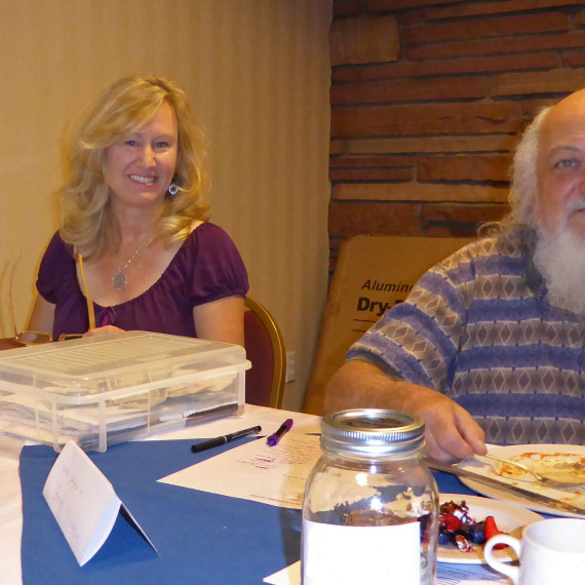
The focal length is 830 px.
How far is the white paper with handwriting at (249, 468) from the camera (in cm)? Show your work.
Edges: (159, 479), (301, 508)
Real size ~ 18.4 cm
Apparent size = sqrt((301 - 159)**2 + (508 - 479)**2) = 145 px
Distance = focal length * real size / apparent size = 830 * 18.4 / 145 = 105.3 cm
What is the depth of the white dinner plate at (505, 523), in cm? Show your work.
Edges: (441, 512), (535, 512)
Real size ~ 9.7 cm
Apparent size = 535 - 441 = 94 px
Distance = focal length * real size / apparent size = 830 * 9.7 / 94 = 85.6 cm
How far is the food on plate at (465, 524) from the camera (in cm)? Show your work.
Edges: (438, 530), (500, 531)
Real size ~ 6.0 cm
Apparent size = sqrt((500 - 438)**2 + (531 - 530)**2) = 62 px
Distance = focal length * real size / apparent size = 830 * 6.0 / 62 = 80.3 cm
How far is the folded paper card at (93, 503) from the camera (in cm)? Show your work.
Edges: (64, 445), (143, 559)
Real size ~ 14.2 cm
Apparent size = sqrt((143 - 64)**2 + (559 - 445)**2) = 139 px
Distance = focal length * real size / apparent size = 830 * 14.2 / 139 = 84.8 cm
